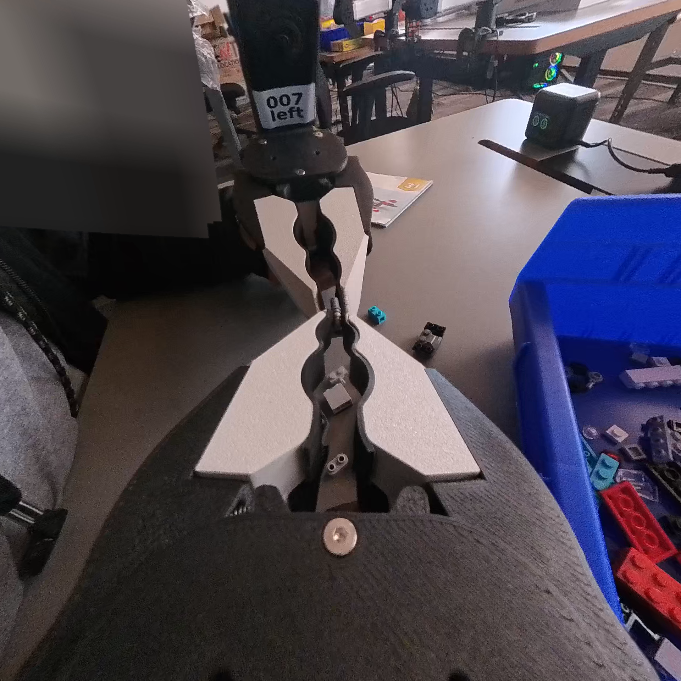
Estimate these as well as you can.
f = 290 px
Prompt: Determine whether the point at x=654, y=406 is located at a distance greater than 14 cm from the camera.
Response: yes

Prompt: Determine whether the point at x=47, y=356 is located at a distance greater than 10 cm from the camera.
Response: yes

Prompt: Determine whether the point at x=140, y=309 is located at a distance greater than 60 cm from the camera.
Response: no

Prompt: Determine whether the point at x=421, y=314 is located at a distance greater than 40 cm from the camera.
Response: no

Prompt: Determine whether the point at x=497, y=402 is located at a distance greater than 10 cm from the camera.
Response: yes

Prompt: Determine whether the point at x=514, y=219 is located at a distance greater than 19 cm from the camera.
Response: yes

